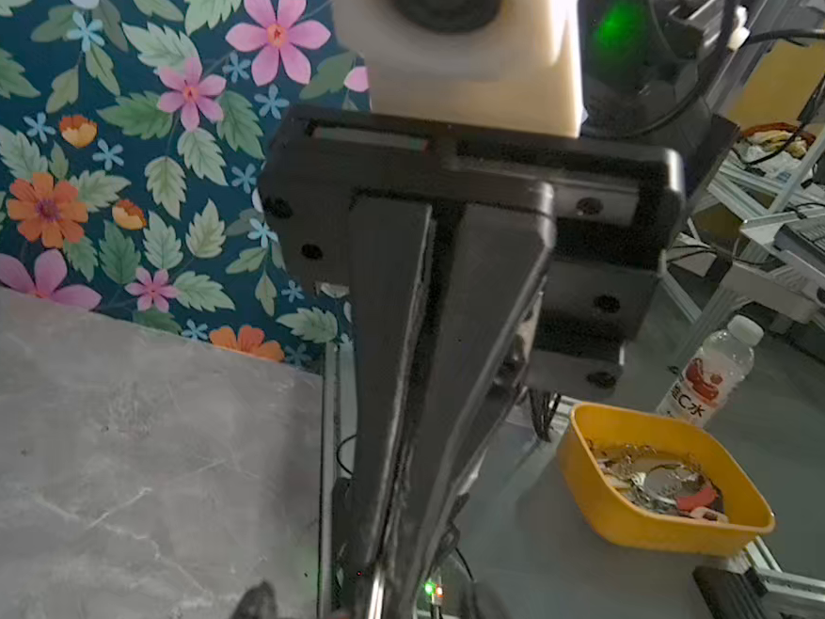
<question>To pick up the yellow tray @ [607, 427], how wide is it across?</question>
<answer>26.3 centimetres.</answer>
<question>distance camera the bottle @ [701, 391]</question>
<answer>87.8 centimetres.</answer>
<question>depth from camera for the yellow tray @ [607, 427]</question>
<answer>81.1 centimetres.</answer>
